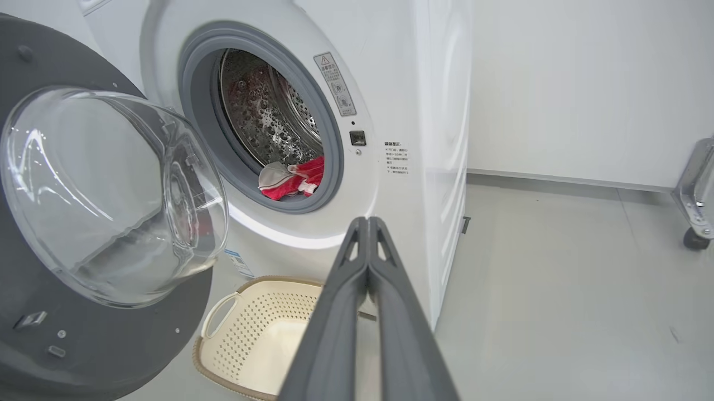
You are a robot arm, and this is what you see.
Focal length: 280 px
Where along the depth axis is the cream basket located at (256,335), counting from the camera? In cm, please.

64.2 centimetres.

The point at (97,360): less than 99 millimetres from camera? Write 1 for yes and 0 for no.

0

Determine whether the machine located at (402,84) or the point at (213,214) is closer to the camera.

The machine located at (402,84).

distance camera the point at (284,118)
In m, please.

0.658 metres.

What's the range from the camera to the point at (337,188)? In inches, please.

17.9 inches.

